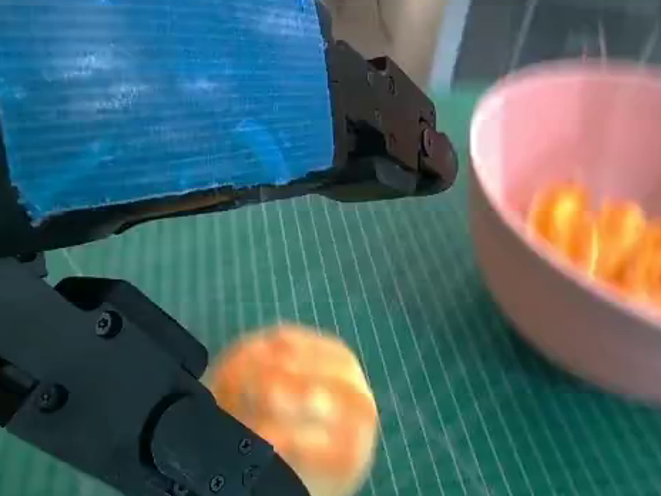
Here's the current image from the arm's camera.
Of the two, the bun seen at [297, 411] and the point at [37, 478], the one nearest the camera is the bun seen at [297, 411].
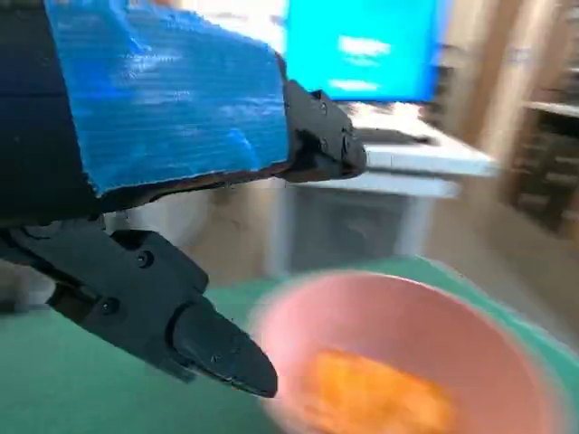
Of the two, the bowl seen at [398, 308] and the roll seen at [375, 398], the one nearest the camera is the roll.
